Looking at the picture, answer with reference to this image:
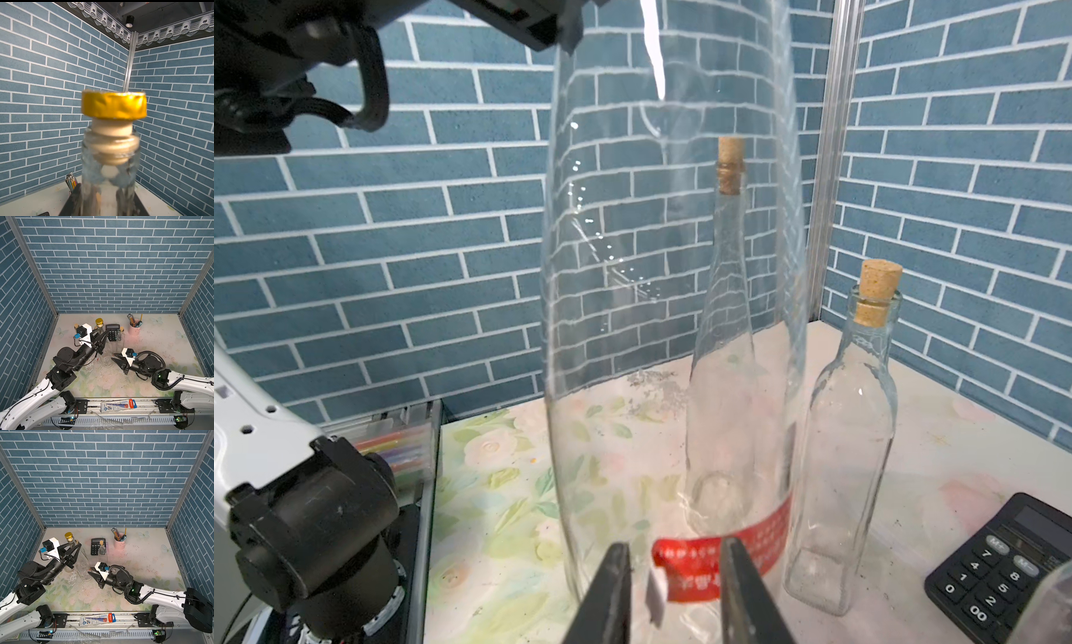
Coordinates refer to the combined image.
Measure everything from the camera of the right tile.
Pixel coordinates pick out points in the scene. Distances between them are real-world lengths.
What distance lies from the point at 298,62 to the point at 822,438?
12.56 inches

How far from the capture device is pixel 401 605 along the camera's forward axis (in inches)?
13.66

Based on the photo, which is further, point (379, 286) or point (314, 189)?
point (379, 286)

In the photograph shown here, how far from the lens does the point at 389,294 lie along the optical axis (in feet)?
1.799

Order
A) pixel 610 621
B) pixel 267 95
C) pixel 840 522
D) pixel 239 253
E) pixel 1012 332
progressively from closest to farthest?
pixel 610 621, pixel 267 95, pixel 840 522, pixel 239 253, pixel 1012 332

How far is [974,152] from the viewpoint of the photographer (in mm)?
521

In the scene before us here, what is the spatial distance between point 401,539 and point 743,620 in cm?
45.2

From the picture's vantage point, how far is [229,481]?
0.850ft

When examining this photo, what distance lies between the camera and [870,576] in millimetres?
345

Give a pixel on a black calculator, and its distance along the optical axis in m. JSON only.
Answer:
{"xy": [1009, 566], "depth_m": 0.318}

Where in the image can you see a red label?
[691, 559]

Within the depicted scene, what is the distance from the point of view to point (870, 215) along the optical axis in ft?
2.251

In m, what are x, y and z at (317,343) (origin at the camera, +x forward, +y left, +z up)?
(0.539, 0.424, -0.027)

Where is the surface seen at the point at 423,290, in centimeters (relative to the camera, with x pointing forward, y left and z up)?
(56.3, 30.1, 3.9)

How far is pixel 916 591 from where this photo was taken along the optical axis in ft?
1.082

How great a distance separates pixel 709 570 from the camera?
126 millimetres

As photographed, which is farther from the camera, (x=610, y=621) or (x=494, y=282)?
(x=494, y=282)

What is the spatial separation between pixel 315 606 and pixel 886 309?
443 mm

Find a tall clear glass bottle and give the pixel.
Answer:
(643,270)

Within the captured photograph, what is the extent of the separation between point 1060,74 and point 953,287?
26.2cm
